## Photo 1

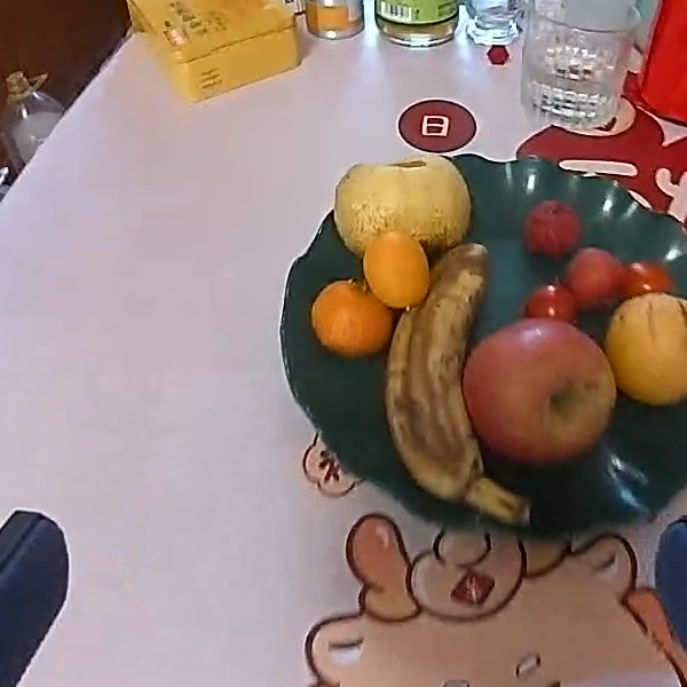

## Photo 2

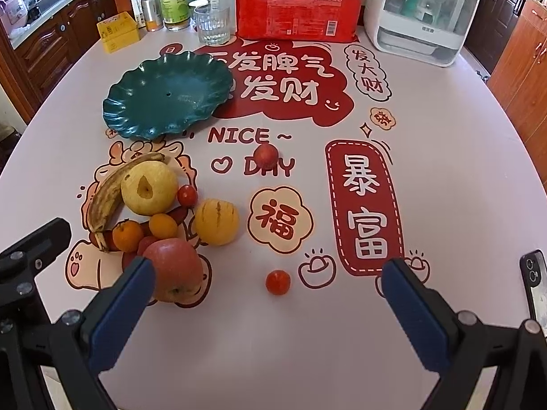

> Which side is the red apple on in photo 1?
right
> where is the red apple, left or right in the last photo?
left
